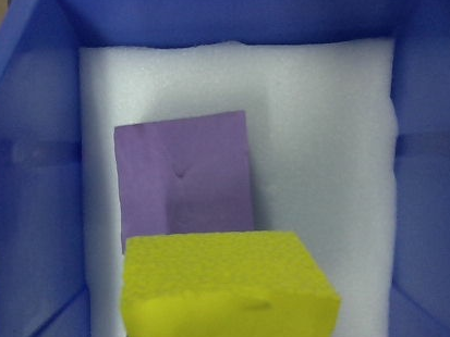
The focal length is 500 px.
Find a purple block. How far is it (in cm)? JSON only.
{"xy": [184, 184], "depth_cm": 22.2}
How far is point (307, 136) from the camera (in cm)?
27.3
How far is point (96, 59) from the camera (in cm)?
28.0
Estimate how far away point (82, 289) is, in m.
0.282
